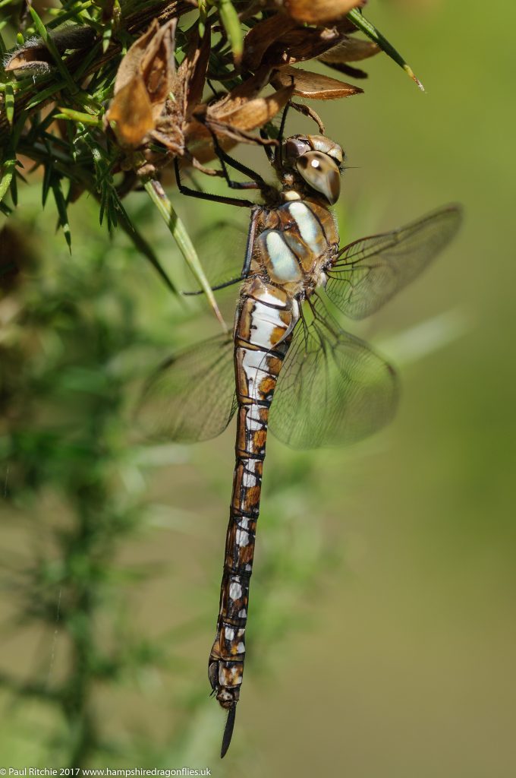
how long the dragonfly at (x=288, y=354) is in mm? about 63 millimeters
